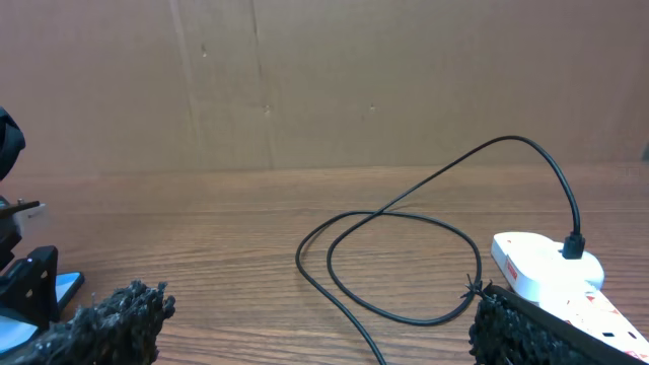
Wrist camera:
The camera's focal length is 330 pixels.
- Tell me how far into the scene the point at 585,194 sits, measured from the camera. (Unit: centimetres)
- About 48.9 cm
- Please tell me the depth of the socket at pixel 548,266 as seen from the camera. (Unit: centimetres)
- About 29.7 cm
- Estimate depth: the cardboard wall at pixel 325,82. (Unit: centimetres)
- About 57.4 cm
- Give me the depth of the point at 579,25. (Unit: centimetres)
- About 50.3 cm
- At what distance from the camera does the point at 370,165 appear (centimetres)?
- About 63.3 cm
